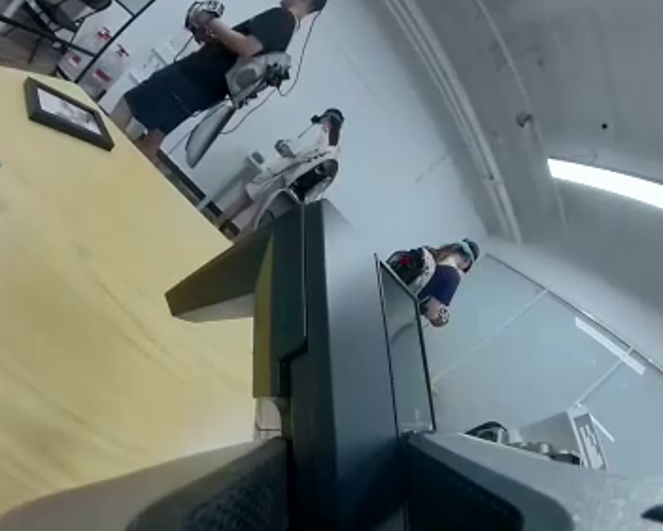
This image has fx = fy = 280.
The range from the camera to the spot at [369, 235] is 3.5m.
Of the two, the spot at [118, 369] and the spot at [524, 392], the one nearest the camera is the spot at [118, 369].
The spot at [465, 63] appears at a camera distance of 2.7m.
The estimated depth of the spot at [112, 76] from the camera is 2.0m.
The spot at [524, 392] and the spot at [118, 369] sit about 2.9m from each other.
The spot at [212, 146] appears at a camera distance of 2.7m.
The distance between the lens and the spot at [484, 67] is 2.6m.
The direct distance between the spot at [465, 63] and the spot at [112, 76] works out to 3.5m.
